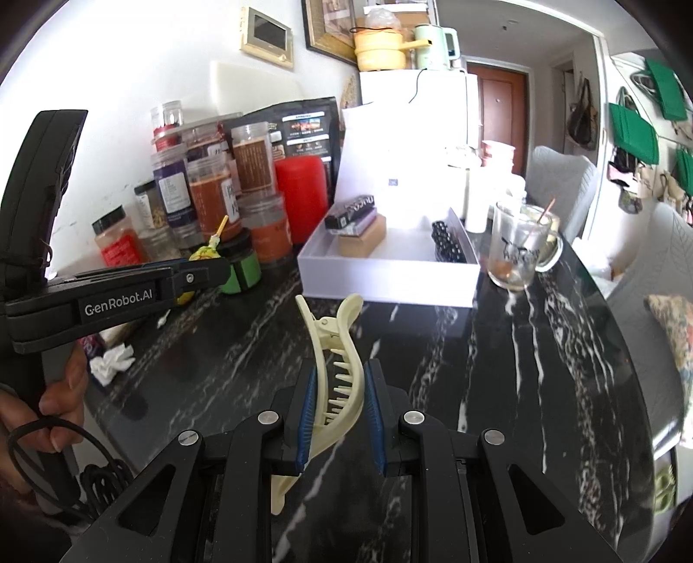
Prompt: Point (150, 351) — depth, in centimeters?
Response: Roughly 28.5 centimetres

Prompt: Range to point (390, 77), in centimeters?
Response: Roughly 83.3 centimetres

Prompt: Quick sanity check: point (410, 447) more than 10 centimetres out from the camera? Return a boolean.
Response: False

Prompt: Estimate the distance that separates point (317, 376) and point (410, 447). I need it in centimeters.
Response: Roughly 5.1 centimetres

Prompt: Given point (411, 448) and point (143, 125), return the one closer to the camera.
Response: Point (411, 448)

